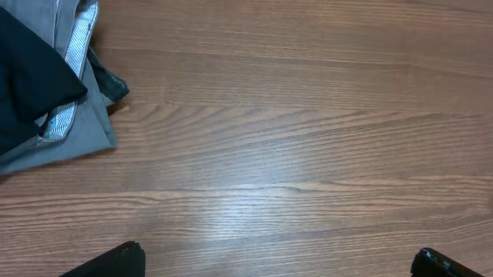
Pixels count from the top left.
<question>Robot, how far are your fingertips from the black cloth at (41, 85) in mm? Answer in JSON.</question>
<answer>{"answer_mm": 331}</answer>
